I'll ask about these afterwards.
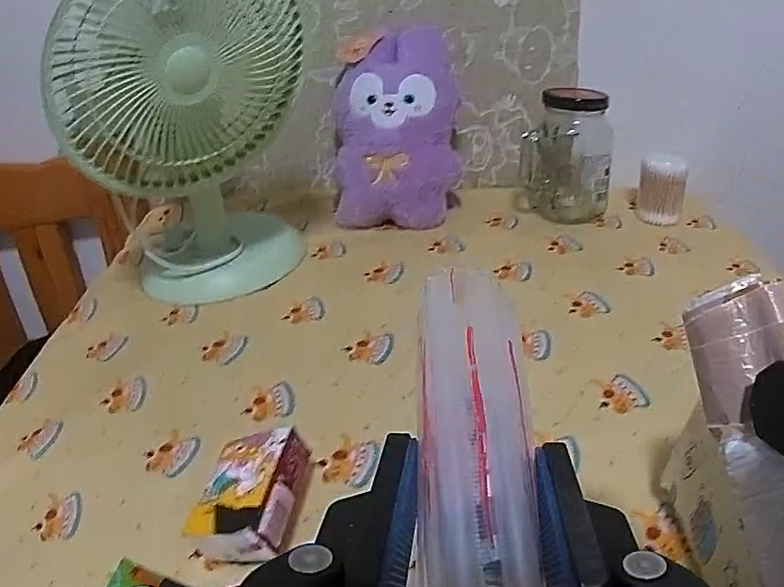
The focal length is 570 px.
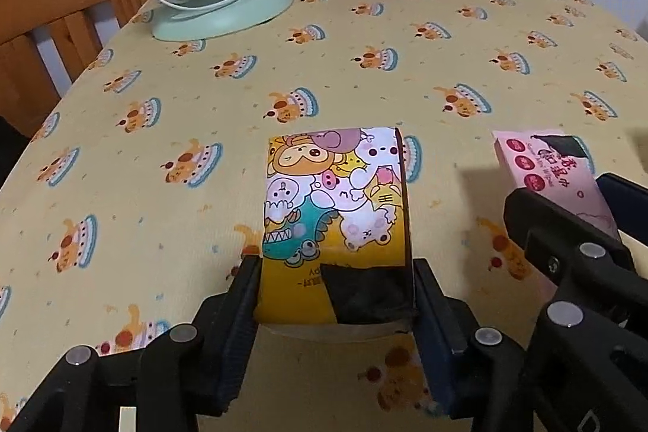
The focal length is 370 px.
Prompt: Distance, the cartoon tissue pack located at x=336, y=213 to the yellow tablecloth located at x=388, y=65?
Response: 19.3 cm.

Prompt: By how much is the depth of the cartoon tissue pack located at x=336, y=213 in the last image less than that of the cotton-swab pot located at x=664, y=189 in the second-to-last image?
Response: 49.0 cm.

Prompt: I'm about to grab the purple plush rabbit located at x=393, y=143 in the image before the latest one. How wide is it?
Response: 12.4 cm.

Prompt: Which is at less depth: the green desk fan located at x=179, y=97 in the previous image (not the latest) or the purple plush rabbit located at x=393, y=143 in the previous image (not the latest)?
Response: The green desk fan.

